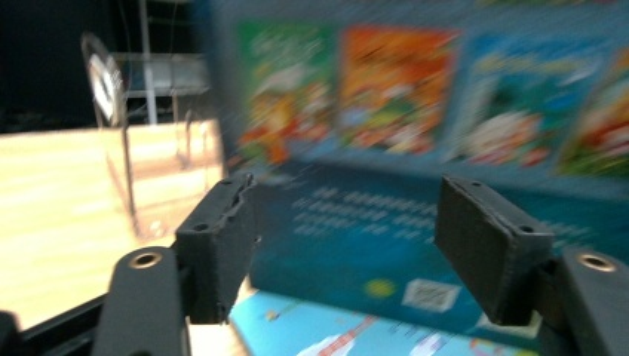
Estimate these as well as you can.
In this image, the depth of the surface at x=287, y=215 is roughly 0.20m.
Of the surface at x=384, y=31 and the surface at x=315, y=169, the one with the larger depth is the surface at x=315, y=169.
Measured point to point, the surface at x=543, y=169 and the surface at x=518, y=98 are 0.04m apart.
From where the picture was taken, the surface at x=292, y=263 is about 0.22m away.
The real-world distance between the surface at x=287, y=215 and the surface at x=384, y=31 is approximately 0.12m.
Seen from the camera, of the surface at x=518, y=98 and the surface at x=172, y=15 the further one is the surface at x=172, y=15.
